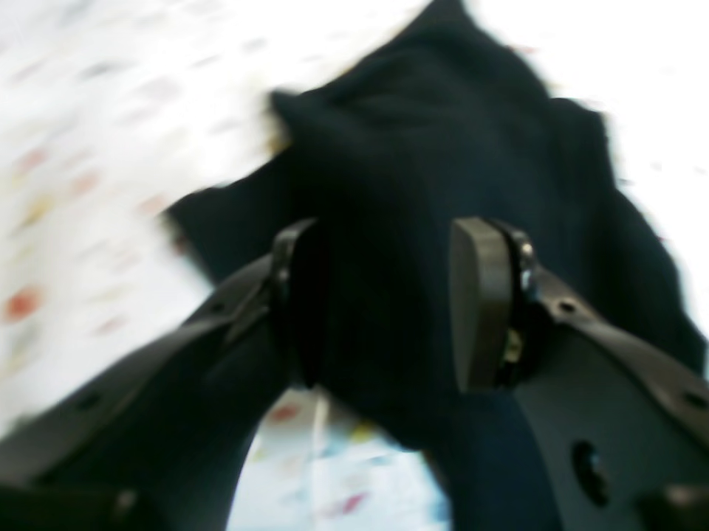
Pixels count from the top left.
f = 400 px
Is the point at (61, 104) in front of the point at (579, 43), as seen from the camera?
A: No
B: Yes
B: Yes

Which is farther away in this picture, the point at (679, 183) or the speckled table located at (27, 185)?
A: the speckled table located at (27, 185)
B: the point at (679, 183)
B: the point at (679, 183)

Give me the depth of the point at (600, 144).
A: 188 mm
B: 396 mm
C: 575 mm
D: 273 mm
D: 273 mm

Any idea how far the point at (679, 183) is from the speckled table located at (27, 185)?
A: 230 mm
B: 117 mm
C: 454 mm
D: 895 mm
C: 454 mm

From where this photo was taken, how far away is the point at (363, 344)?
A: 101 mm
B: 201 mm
B: 201 mm

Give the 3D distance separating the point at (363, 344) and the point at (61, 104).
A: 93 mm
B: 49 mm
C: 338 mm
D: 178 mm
D: 178 mm

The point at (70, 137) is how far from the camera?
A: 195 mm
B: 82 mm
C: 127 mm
A: 195 mm

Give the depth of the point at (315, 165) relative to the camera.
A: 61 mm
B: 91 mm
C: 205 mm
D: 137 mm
C: 205 mm

